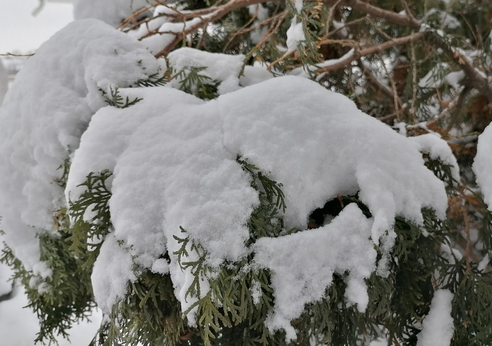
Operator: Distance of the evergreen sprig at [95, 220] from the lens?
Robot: 40.2 centimeters
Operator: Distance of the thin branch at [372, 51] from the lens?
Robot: 60.6 centimeters
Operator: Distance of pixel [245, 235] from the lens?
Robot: 35.8 centimeters
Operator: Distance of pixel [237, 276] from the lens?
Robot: 35.2 centimeters
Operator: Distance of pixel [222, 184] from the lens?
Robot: 37.2 centimeters
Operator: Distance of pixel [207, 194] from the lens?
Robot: 36.6 centimeters
